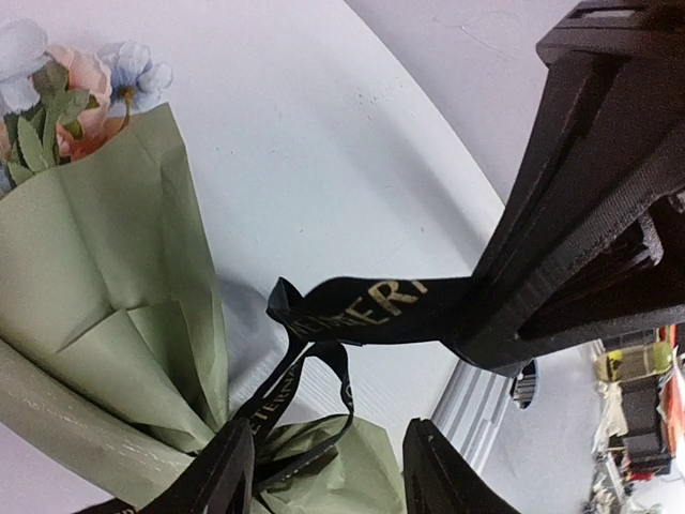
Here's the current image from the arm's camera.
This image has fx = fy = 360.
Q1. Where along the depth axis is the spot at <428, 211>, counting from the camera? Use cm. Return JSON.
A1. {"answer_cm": 42.6}

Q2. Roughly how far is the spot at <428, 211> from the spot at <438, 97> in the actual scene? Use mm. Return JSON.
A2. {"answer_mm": 237}

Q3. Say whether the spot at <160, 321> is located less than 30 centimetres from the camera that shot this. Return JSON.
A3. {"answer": true}

